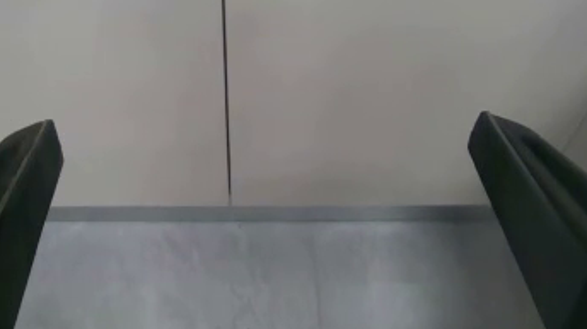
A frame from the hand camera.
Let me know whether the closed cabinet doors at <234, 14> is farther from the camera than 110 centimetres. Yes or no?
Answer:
no
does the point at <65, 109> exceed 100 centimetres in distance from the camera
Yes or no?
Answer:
no
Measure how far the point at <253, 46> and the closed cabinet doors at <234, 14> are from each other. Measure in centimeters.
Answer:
~4.1 centimetres
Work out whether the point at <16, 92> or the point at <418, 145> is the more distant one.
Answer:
the point at <418, 145>
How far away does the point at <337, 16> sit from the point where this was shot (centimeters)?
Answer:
~50.6 centimetres
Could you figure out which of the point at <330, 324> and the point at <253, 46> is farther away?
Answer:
the point at <330, 324>
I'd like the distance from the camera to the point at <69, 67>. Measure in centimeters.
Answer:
~52.5 centimetres
